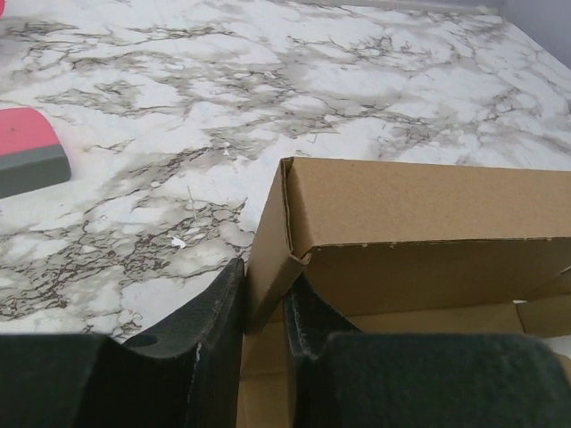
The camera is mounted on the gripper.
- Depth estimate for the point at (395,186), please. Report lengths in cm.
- It's roughly 10.8 cm from the lens.
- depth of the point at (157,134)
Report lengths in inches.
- Depth: 11.0 in.
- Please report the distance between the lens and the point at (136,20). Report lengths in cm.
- That's 36.1 cm.
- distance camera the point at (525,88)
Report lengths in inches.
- I'd say 19.8 in.
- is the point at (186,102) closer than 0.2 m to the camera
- no
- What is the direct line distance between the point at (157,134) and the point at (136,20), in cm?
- Around 15.5 cm.
